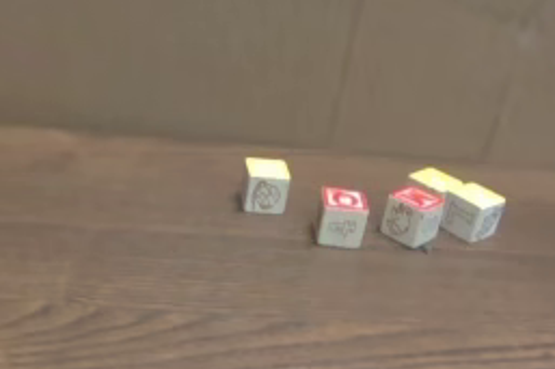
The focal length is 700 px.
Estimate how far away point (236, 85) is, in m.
0.599
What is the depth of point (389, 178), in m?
0.592
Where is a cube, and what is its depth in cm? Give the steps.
Location: (342, 221)
Endpoints: (338, 247), (346, 191)
Size in the image = √((346 - 338)² + (247 - 191)²) = 57 px
Actual size ≈ 3.9 cm
Distance from the camera = focal length · actual size / size in the image = 700 · 3.9 / 57 = 47.9 cm
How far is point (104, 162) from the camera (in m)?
0.568
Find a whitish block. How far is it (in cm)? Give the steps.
Location: (471, 206)
Endpoints: (460, 238), (485, 188)
Size in the image = √((485 - 460)² + (238 - 188)²) = 56 px
Actual size ≈ 4.0 cm
Distance from the camera = focal length · actual size / size in the image = 700 · 4.0 / 56 = 50.0 cm
